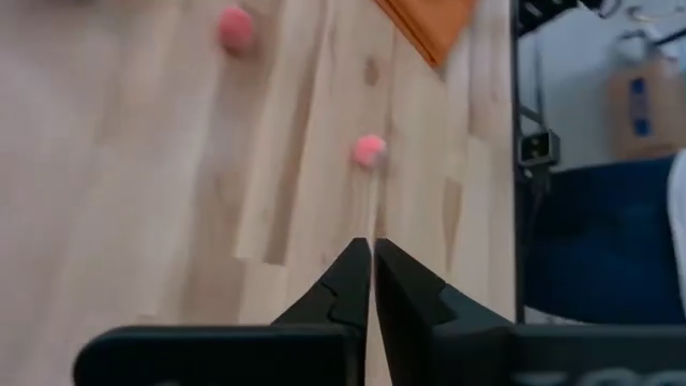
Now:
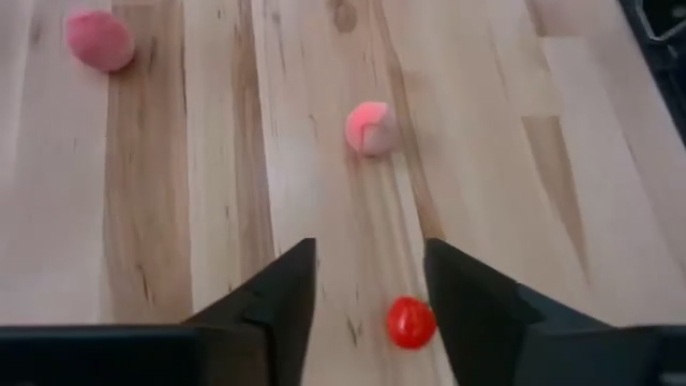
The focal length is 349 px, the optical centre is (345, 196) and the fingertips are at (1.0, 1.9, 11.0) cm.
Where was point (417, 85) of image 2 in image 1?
[397, 136]
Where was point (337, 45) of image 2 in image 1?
[362, 90]
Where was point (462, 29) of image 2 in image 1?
[431, 111]
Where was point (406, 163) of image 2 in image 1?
[379, 179]
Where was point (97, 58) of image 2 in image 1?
[229, 39]
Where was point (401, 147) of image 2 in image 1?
[378, 168]
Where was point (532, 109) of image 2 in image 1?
[451, 175]
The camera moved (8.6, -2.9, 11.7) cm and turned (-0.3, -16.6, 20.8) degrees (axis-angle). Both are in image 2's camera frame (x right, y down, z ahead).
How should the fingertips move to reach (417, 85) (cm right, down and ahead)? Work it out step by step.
In image 1: (397, 136)
Lens distortion: small
Without the rotation = (397, 136) rotated by (0.3, 16.6, -20.8) degrees = (478, 94)
Shift in x = 478 - 417 = 61 px
Pixels from centre = 478 - 345 = 133 px
Depth = (focal length * move right - pixels from centre * move ahead) / shift = (349 * 8.6 - 133 * 11.7) / 61 = (3001.4 - 1556.1) / 61 = 1445.3 / 61 = 23.7 cm
Right of the camera = (x - centre x) * depth / focal length = (417 - 345) * 23.7 / 349 = 4.9 cm
Down from the camera = (y - centre y) * depth / focal length = (85 - 196) * 23.7 / 349 = -7.5 cm
Offset = (right, down, depth) - fingertips = (4.9, -7.5, 23.7) - (1.0, 1.9, 11.0) = (3.9, -9.4, 12.7) cm
Would closing now pinch that exact spot? no
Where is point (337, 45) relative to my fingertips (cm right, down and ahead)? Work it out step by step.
In image 1: (362, 90)
Lens distortion: small
Without the rotation = (362, 90) rotated by (0.3, 16.6, -20.8) degrees = (423, 66)
Shift in x = 423 - 337 = 86 px
Pixels from centre = 423 - 345 = 78 px
Depth = (focal length * move right - pixels from centre * move ahead) / shift = (349 * 8.6 - 78 * 11.7) / 86 = (3001.4 - 912.6) / 86 = 2088.8 / 86 = 24.3 cm
Right of the camera = (x - centre x) * depth / focal length = (337 - 345) * 24.3 / 349 = -0.6 cm
Down from the camera = (y - centre y) * depth / focal length = (45 - 196) * 24.3 / 349 = -10.5 cm
Offset = (right, down, depth) - fingertips = (-0.6, -10.5, 24.3) - (1.0, 1.9, 11.0) = (-1.6, -12.4, 13.3) cm
Would closing now pinch that exact spot? no
